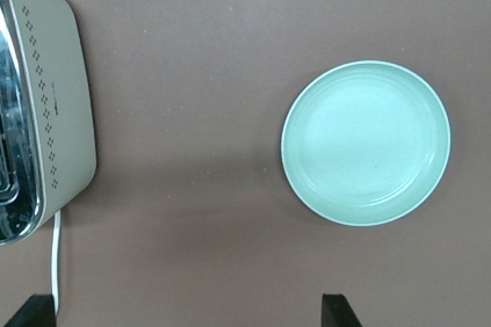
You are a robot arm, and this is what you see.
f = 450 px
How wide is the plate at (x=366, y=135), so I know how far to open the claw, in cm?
Roughly 19.9 centimetres.
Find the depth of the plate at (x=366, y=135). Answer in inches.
Roughly 21.5 inches.
